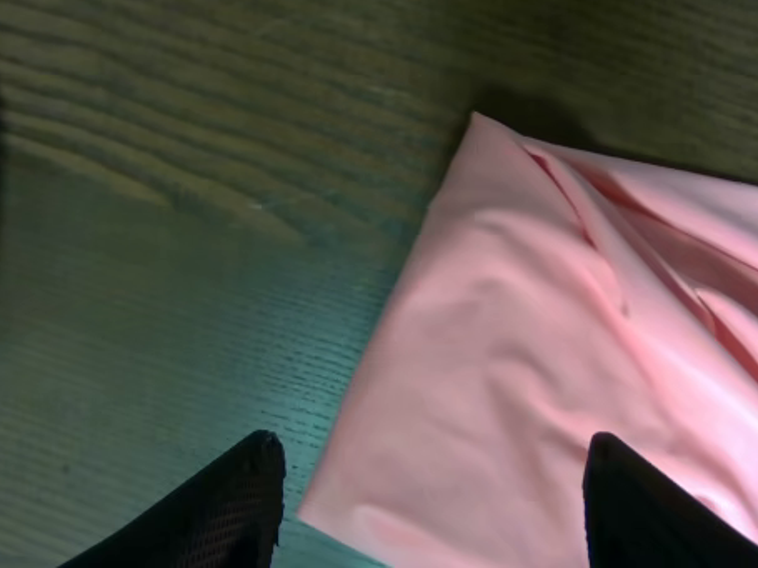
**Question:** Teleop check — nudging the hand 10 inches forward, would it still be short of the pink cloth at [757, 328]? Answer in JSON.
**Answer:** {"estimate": false}

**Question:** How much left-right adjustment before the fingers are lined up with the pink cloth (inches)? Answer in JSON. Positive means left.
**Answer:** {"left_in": -5.2}

